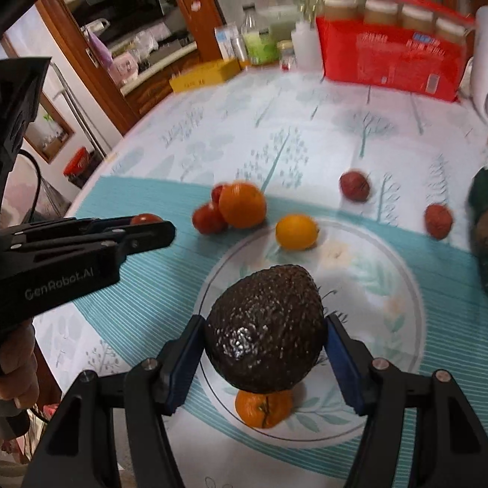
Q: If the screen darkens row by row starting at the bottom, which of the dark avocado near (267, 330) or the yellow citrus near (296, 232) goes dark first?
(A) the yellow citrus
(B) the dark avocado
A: (B)
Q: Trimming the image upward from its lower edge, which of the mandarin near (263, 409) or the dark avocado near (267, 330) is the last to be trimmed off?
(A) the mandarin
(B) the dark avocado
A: (B)
